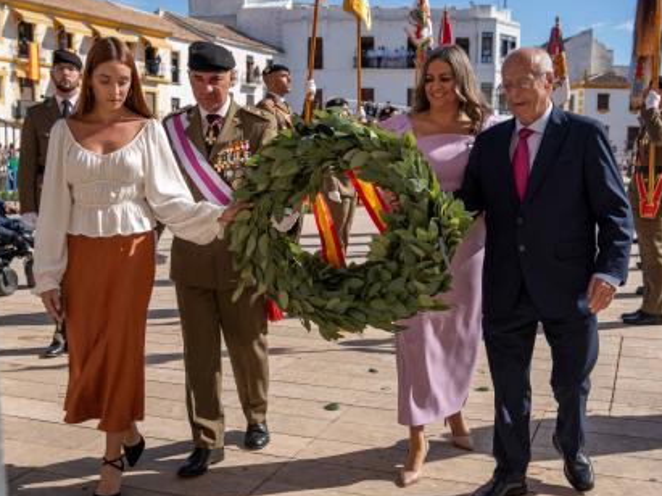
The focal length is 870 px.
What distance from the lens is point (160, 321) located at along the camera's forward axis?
7.25m

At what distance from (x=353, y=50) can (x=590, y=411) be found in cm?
5571

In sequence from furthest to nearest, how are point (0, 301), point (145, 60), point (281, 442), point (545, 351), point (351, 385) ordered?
point (145, 60), point (0, 301), point (545, 351), point (351, 385), point (281, 442)

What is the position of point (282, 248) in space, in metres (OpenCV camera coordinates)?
(-0.20, 0.00, 3.63)

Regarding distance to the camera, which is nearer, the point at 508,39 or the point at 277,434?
the point at 277,434

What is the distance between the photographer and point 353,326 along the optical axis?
3.44 m

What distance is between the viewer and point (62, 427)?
14.8 ft

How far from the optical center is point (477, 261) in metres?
4.14

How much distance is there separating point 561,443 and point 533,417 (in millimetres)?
997

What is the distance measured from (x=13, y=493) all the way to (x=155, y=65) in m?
45.1

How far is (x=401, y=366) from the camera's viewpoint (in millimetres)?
4093

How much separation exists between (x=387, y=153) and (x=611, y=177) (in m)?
0.89

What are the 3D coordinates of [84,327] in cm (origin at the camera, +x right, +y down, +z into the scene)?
(-106, 34, 369)

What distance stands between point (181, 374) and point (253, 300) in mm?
1876

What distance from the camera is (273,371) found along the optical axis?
5.71 m

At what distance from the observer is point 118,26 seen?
4459 centimetres

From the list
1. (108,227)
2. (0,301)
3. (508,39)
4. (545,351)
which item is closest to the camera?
(108,227)

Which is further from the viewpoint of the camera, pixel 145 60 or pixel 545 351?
pixel 145 60

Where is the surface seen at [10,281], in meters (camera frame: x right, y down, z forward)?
(-3.14, 0.32, 8.36)

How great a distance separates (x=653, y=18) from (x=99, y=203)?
632 centimetres

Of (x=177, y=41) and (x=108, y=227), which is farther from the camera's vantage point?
(x=177, y=41)

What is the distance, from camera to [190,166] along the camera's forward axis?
13.1 ft

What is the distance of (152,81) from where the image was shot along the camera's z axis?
155ft
